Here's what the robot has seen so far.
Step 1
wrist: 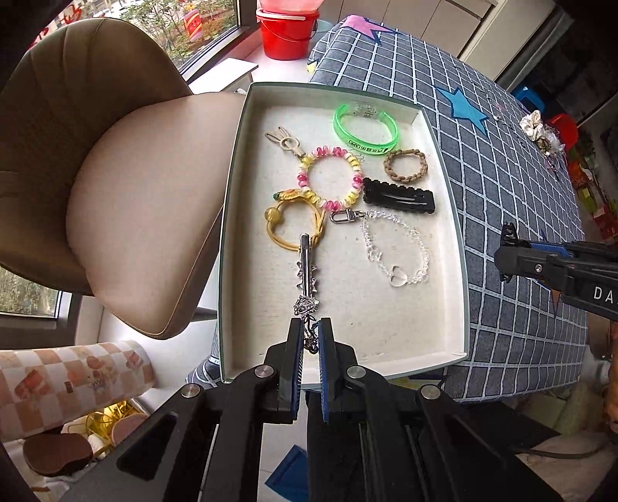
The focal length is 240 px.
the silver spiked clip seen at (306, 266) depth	19.4 cm
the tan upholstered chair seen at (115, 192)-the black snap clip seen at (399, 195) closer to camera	the black snap clip
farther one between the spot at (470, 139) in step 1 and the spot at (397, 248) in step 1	the spot at (470, 139) in step 1
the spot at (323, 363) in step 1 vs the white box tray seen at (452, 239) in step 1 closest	the spot at (323, 363) in step 1
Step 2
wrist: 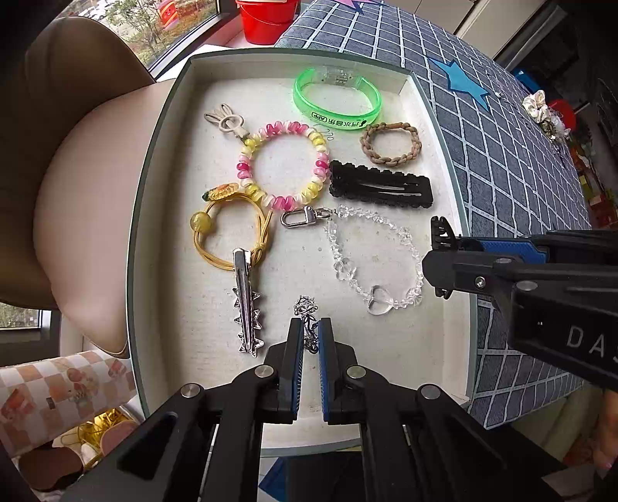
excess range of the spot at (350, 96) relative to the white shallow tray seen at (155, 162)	5.6 cm
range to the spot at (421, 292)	15.9 cm
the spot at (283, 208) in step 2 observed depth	14.5 cm
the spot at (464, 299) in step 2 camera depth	13.9 cm
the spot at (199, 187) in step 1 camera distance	33.3 cm
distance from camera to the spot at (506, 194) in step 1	26.5 cm
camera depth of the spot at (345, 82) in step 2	17.4 cm
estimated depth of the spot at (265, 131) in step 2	15.2 cm
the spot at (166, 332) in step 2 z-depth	12.9 cm
